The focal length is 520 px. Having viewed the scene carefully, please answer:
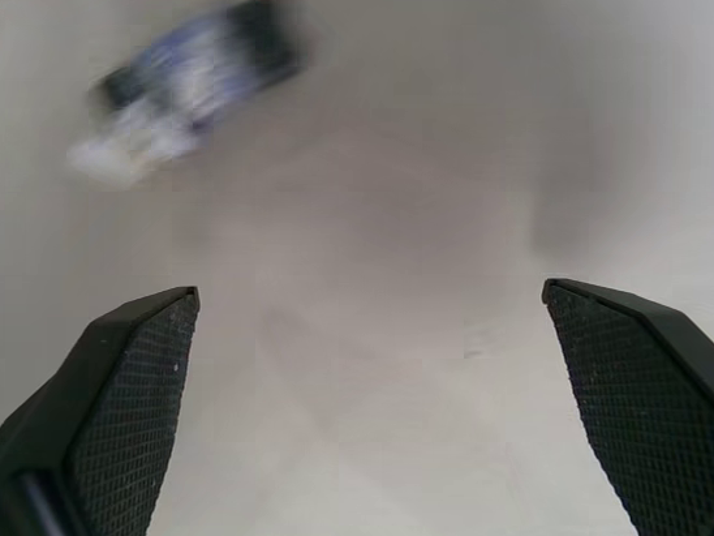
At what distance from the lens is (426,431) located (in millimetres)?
115

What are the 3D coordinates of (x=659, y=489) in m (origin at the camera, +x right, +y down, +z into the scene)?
(0.041, 0.030, 0.071)

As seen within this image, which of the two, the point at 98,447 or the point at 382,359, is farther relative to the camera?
the point at 382,359

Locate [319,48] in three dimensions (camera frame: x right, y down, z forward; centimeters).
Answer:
(-0.8, -4.6, 10.6)

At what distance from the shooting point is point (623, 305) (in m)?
0.08

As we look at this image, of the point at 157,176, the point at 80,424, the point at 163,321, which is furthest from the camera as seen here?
the point at 157,176

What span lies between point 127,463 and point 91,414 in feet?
0.04

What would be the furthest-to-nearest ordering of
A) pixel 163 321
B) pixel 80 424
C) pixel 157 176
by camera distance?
1. pixel 157 176
2. pixel 163 321
3. pixel 80 424

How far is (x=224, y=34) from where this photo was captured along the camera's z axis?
103 millimetres

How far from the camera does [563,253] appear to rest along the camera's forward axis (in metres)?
0.12

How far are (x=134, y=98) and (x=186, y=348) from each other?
0.05 m

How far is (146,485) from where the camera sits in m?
0.07

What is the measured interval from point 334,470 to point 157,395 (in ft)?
0.17

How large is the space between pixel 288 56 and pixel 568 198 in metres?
0.07

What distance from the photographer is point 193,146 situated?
0.11 metres

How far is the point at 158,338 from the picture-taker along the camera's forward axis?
0.261ft

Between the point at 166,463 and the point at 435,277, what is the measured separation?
0.213 feet

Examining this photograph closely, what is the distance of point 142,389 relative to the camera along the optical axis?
0.07 m

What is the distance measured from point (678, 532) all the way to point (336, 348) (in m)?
0.07

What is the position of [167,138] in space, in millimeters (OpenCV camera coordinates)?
(-40, -27, 105)

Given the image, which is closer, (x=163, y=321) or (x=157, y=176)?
(x=163, y=321)

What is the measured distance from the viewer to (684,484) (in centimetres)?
6.7
